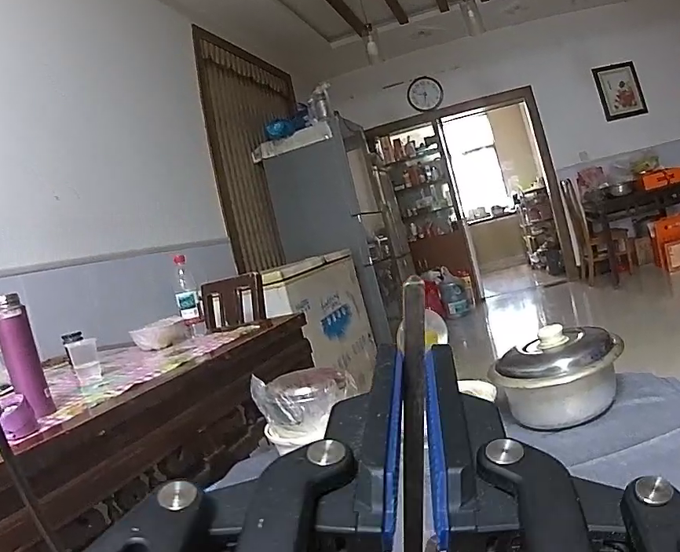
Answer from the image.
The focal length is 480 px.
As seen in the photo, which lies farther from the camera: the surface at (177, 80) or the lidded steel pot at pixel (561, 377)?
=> surface at (177, 80)
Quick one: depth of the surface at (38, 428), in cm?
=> 56.6
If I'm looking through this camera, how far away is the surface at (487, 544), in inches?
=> 2.5
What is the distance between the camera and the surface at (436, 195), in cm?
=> 485.6
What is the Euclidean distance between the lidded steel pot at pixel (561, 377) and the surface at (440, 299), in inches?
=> 151.1
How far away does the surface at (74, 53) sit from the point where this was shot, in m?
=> 1.821
